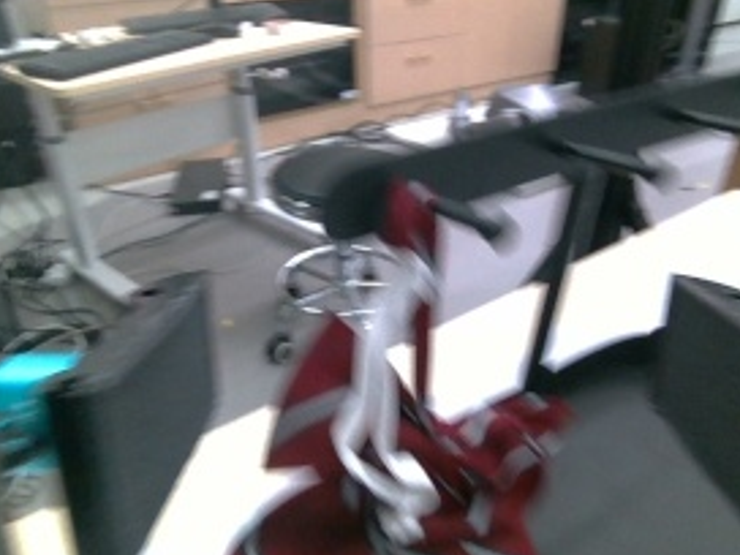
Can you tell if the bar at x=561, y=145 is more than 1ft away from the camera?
No.
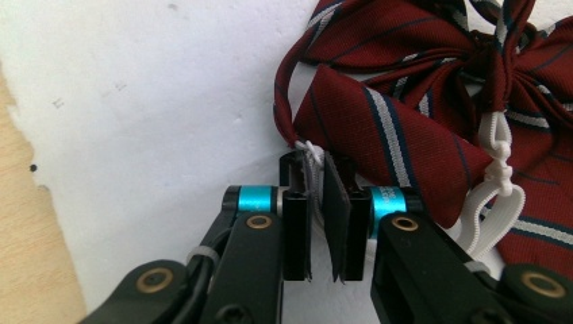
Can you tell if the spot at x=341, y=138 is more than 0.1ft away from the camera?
Yes.
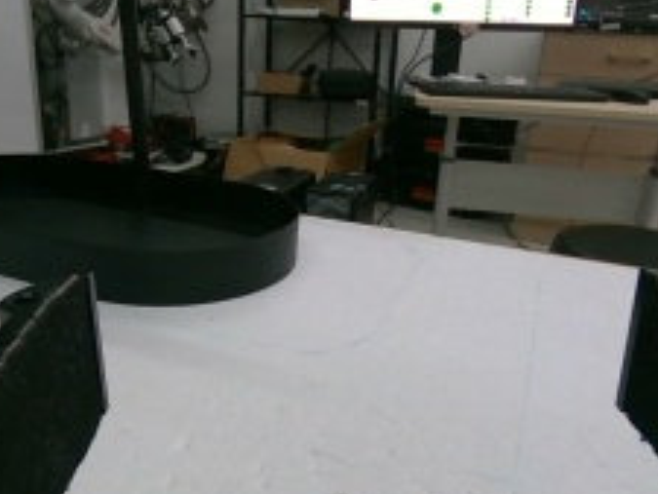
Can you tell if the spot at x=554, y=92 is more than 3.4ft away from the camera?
Yes.
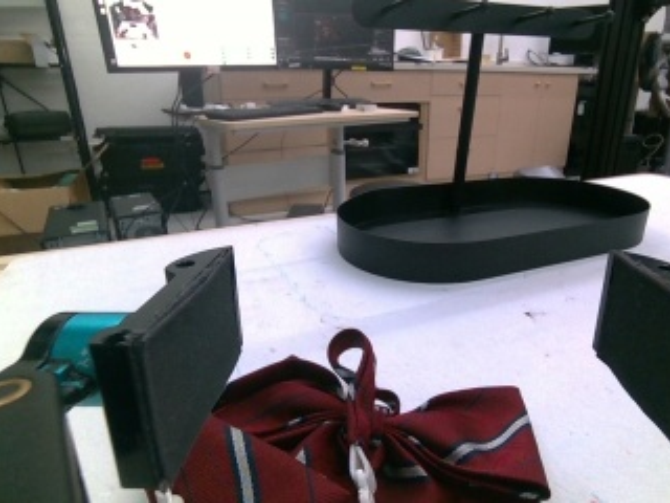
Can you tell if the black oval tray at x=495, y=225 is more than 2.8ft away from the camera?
No.
